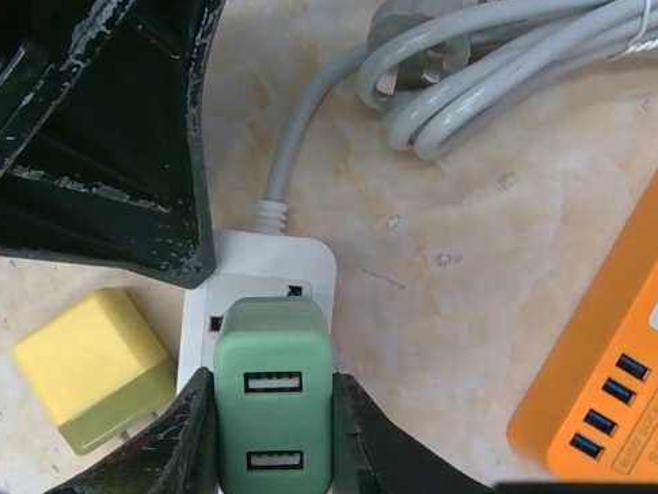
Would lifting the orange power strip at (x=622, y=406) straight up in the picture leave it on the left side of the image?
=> No
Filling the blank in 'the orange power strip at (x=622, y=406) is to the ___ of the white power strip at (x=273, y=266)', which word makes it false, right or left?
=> Left
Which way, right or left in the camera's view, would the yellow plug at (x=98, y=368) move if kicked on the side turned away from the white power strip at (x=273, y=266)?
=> Right
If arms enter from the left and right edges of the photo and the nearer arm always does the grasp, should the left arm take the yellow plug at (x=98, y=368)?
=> Yes
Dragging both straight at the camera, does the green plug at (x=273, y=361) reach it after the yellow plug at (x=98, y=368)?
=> No
